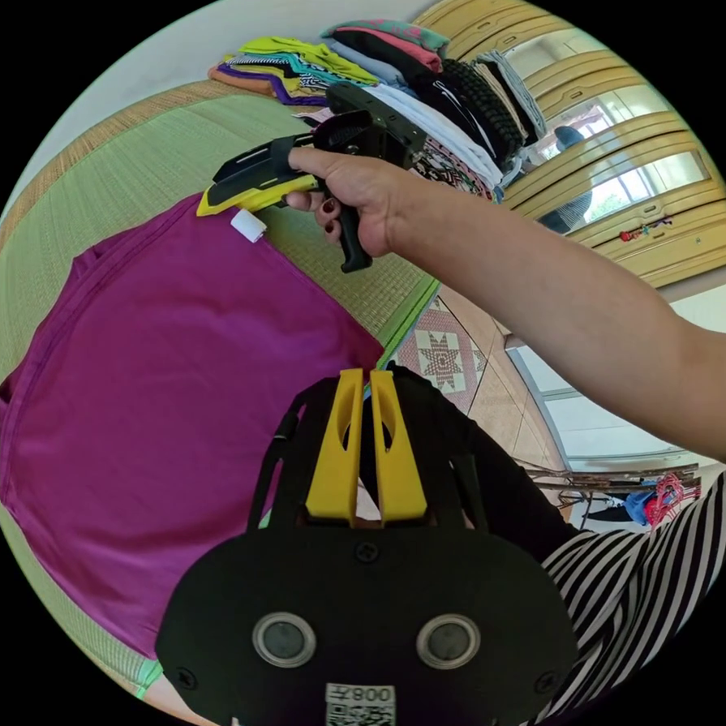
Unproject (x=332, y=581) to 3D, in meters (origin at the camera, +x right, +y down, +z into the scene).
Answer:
(-0.007, 0.050, 0.037)

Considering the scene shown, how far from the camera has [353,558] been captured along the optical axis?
42mm

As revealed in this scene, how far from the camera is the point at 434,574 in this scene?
3.7 cm

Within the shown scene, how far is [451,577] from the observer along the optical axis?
0.117ft

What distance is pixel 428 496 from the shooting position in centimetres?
6.1

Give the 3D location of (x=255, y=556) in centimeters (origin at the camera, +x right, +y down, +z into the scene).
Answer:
(-2.8, 4.8, 4.0)

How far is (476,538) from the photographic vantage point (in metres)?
0.044

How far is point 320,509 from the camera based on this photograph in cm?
5.9

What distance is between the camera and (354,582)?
37 mm

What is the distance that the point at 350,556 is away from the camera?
0.139ft

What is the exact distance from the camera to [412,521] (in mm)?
57

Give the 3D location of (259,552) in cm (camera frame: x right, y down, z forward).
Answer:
(-2.7, 4.8, 4.2)
